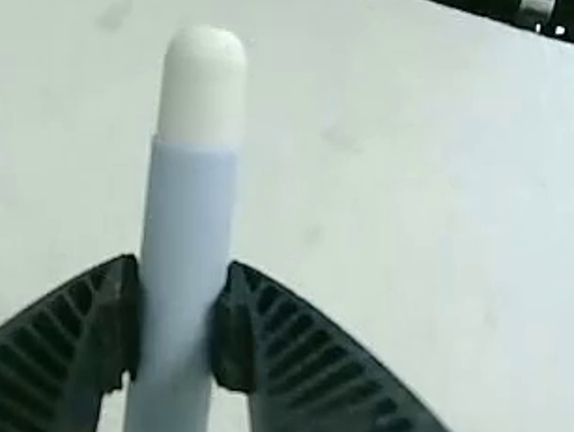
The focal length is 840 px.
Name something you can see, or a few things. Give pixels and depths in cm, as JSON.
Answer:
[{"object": "pale blue pen", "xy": [180, 199], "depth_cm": 12.4}]

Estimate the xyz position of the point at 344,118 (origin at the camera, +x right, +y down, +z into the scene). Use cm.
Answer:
(2.6, -4.3, 37.5)

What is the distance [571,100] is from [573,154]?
0.044m

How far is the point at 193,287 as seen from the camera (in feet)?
0.419

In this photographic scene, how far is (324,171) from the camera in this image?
348 millimetres

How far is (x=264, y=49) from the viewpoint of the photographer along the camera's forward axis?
395 millimetres

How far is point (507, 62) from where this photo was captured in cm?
44.1

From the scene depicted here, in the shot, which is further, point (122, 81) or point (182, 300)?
point (122, 81)

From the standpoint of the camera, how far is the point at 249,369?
0.119 m

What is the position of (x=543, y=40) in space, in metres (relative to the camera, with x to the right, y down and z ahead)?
(0.139, -0.096, 0.466)

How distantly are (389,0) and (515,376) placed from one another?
0.231m

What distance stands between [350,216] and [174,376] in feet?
0.681

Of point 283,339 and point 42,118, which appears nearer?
point 283,339

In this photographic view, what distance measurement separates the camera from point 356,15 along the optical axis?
1.430 ft

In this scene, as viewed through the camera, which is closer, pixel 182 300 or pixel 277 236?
pixel 182 300

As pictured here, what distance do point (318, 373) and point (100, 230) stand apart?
0.201 meters

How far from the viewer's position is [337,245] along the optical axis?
0.321 m

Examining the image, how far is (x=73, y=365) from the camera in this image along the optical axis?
0.102m
